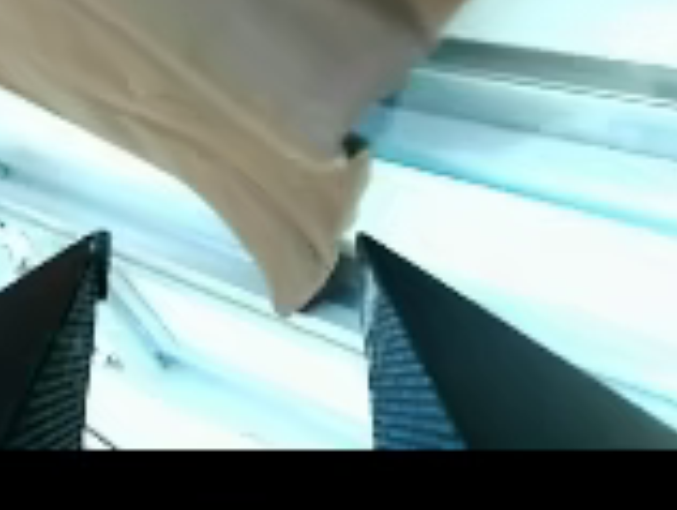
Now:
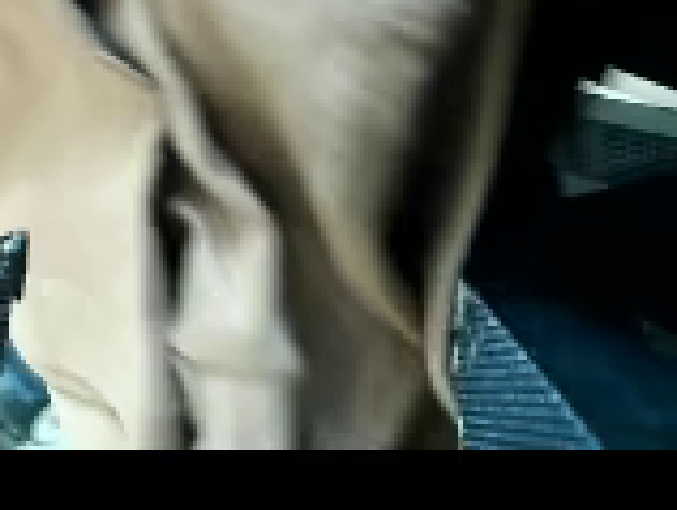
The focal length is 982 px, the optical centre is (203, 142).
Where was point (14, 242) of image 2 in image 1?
on the gripper
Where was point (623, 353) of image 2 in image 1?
on the gripper
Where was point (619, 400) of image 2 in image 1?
on the gripper
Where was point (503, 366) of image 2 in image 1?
on the gripper
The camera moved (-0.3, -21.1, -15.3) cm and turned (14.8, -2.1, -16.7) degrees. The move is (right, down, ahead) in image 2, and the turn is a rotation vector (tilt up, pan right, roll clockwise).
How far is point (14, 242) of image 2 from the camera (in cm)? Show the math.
Same point in image 1: it moves with the camera, so can't triangulate
Depth ≈ 15.8 cm
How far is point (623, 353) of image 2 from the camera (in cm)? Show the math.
Same point in image 1: it moves with the camera, so can't triangulate
Depth ≈ 12.4 cm
